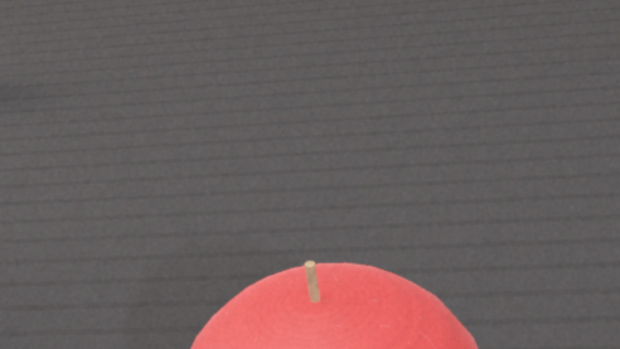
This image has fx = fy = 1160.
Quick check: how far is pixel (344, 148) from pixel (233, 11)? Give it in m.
0.195

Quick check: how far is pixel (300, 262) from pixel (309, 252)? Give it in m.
0.007

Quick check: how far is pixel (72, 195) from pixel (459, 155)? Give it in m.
0.167

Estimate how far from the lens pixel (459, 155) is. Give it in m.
0.488

